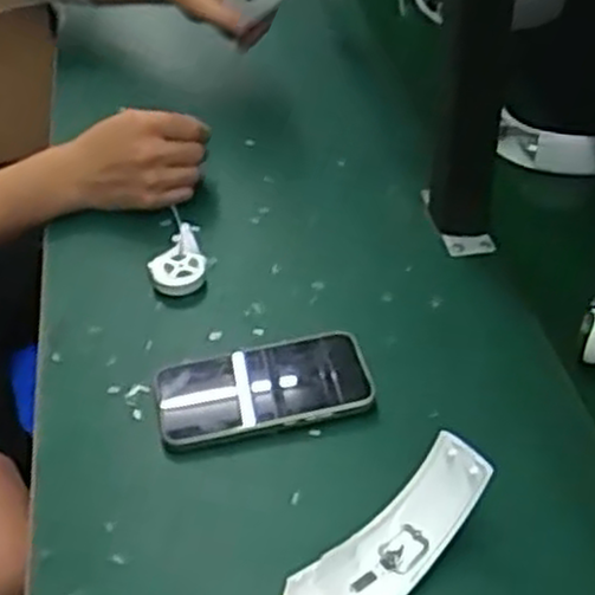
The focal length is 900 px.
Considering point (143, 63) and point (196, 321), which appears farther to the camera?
point (143, 63)

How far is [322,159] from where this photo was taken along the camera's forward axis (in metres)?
0.905

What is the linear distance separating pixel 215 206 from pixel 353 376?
25.6cm

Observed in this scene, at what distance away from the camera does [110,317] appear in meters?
0.733

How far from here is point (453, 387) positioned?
2.187 feet

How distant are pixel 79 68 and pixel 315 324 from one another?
627 millimetres

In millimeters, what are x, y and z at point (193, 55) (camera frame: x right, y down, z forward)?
(-126, -293, 1080)

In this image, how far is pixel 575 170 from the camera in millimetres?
893

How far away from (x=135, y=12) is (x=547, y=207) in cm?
55.2

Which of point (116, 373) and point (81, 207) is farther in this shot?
point (81, 207)

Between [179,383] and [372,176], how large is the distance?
322mm

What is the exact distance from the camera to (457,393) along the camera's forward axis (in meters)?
0.660

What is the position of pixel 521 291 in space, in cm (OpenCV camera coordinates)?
(18.5, -0.5, 74.9)

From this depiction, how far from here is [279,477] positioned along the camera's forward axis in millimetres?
627

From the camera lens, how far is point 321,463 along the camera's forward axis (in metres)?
0.634

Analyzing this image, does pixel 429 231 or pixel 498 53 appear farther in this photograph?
pixel 498 53

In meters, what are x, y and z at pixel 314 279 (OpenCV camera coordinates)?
(0.014, -0.015, 0.769)

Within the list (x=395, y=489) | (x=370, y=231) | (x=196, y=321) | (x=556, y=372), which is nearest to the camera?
(x=395, y=489)

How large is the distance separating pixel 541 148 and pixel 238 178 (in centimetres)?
29.9

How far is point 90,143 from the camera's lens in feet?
2.711

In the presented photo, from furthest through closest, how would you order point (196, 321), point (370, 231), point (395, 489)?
point (370, 231) > point (196, 321) > point (395, 489)

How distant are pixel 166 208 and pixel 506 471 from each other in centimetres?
40.1

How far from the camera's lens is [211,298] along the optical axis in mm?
766
